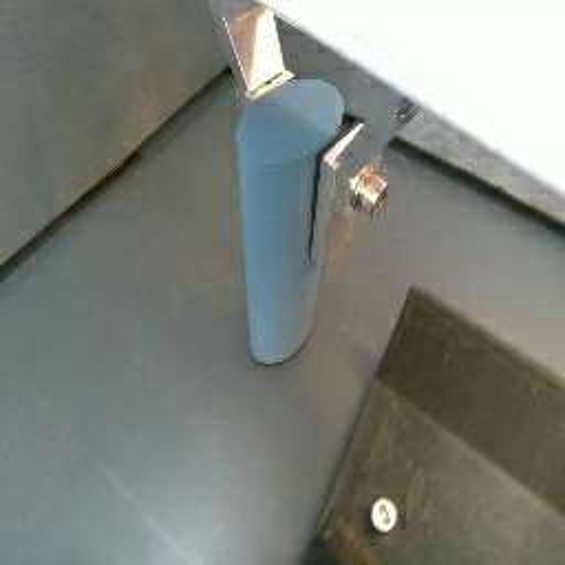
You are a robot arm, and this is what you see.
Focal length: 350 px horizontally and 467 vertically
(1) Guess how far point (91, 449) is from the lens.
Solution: Looking through the camera, point (91, 449) is about 165 millimeters away.
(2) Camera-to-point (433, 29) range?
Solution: Measured from the camera, point (433, 29) is 64 millimeters away.
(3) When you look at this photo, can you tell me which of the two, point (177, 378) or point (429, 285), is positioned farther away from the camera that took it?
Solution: Of the two, point (177, 378) and point (429, 285), the farther is point (429, 285).
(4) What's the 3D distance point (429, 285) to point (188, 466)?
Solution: The direct distance between point (429, 285) and point (188, 466) works out to 160 millimeters.
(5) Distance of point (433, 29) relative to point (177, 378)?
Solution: From point (177, 378) to point (433, 29) it is 162 millimeters.
